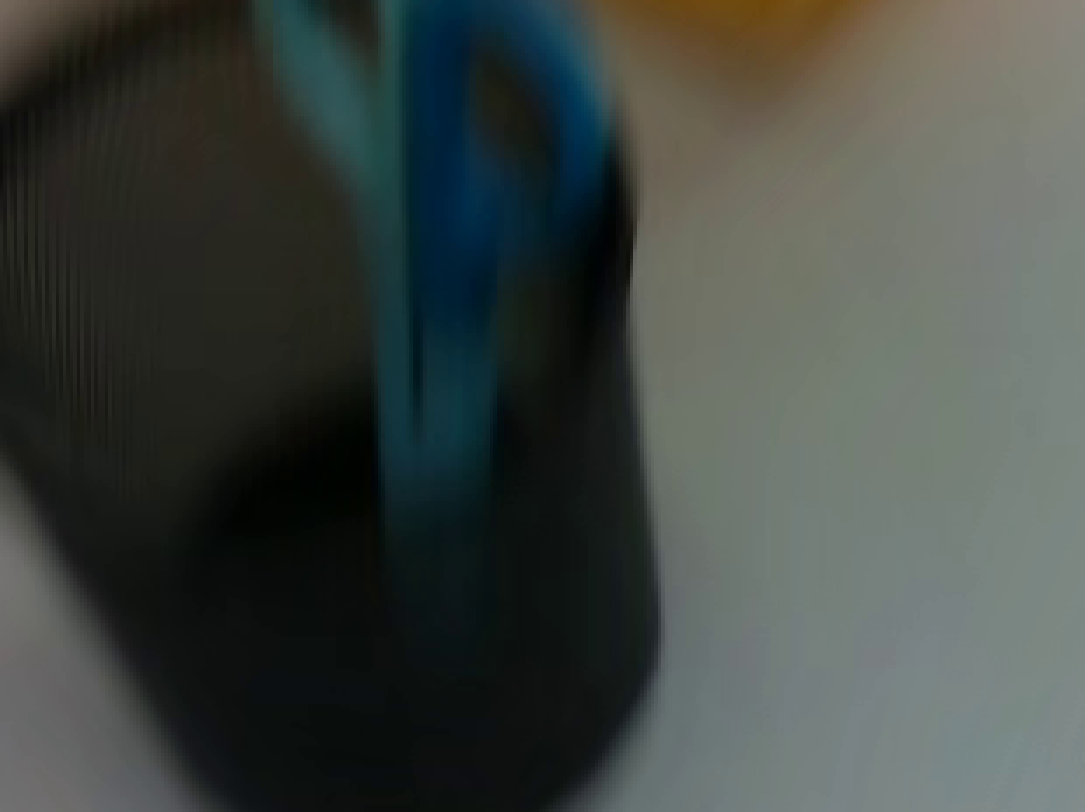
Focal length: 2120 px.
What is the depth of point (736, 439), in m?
0.350
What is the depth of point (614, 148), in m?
0.250
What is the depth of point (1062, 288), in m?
0.362
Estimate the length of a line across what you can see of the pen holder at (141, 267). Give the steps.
Real size ~ 12.7 cm
Edges: (108, 5), (596, 764)
Size in the image = sqrt((596 - 108)**2 + (764 - 5)**2) = 902 px
